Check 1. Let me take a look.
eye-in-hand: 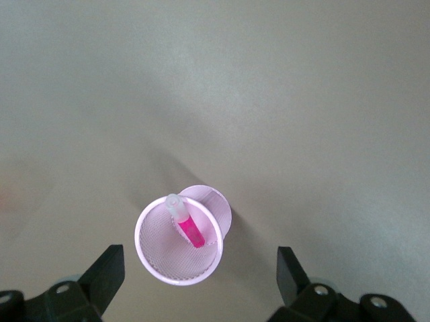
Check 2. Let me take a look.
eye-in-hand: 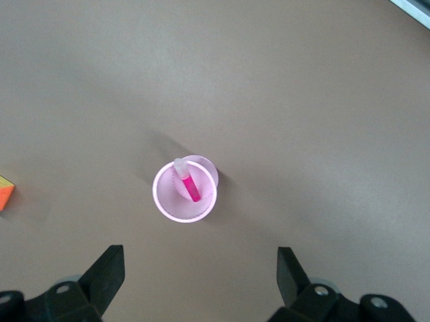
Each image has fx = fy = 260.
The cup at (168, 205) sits 391 millimetres from the camera.
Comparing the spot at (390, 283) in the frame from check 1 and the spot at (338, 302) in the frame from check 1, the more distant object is the spot at (390, 283) in the frame from check 1.
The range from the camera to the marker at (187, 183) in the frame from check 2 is 383 millimetres.
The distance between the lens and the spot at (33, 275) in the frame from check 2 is 511 millimetres.
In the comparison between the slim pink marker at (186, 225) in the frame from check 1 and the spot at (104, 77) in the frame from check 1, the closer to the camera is the slim pink marker at (186, 225) in the frame from check 1.
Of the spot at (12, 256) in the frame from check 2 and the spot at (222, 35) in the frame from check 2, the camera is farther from the spot at (12, 256) in the frame from check 2.
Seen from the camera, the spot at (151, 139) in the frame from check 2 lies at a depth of 454 millimetres.
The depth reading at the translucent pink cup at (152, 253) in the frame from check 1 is 277 millimetres.
